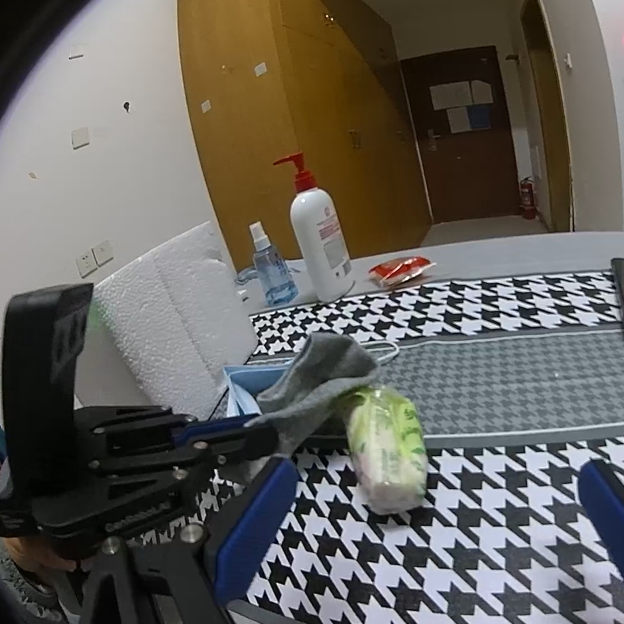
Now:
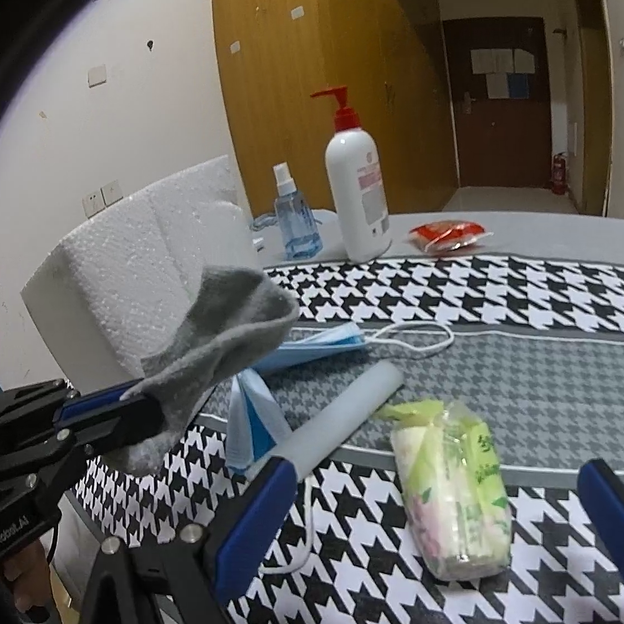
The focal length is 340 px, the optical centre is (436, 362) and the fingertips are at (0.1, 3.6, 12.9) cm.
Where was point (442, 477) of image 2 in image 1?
[373, 433]
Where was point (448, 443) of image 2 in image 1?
[380, 413]
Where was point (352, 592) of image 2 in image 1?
[316, 536]
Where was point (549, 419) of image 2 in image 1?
[469, 399]
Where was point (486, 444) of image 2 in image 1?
[409, 414]
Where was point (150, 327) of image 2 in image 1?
[161, 359]
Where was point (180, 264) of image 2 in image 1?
[181, 310]
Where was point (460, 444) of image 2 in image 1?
[389, 414]
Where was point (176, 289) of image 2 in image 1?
[180, 330]
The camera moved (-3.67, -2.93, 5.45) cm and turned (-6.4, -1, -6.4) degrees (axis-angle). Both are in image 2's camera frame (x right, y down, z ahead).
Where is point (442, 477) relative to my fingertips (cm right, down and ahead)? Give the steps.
Match in image 1: (373, 433)
Lens distortion: small
Corrected for the turn = (373, 433) rotated by (6.4, 1, 6.4) degrees = (375, 387)
Shift in y = 387 - 477 = -90 px
Pixels from centre = 387 - 362 = 25 px
Depth = (focal length · move down - pixels from centre · move ahead) / shift = (340 · (-2.93) - 25 · 5.45) / (-90) = (-996.2 - 136.25) / (-90) = -1132.45 / (-90) = 12.6 cm
Right of the camera = (x - centre x) · depth / focal length = (442 - 436) · 12.6 / 340 = 0.2 cm
Down from the camera = (y - centre y) · depth / focal length = (477 - 362) · 12.6 / 340 = 4.3 cm
From the fingertips = (right, down, depth) - fingertips = (0.2, 4.3, 12.6) - (0.1, 3.6, 12.9) = (0.1, 0.7, -0.3) cm
If I closed now, would that point be between the fingertips? yes
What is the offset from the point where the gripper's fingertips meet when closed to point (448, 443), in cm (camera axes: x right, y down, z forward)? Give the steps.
Match in image 1: (380, 413)
Lens distortion: small
Corrected for the turn = (380, 413) rotated by (6.4, 1, 6.4) degrees = (383, 369)
Shift in y = 369 - 443 = -74 px
Pixels from centre = 369 - 362 = 7 px
Depth = (focal length · move down - pixels from centre · move ahead) / shift = (340 · (-2.93) - 7 · 5.45) / (-74) = (-996.2 - 38.15) / (-74) = -1034.35 / (-74) = 14.0 cm
Right of the camera = (x - centre x) · depth / focal length = (448 - 436) · 14.0 / 340 = 0.5 cm
Down from the camera = (y - centre y) · depth / focal length = (443 - 362) · 14.0 / 340 = 3.3 cm
From the fingertips = (right, down, depth) - fingertips = (0.5, 3.3, 14.0) - (0.1, 3.6, 12.9) = (0.4, -0.3, 1.1) cm
If I closed now, would that point be between the fingertips? maybe
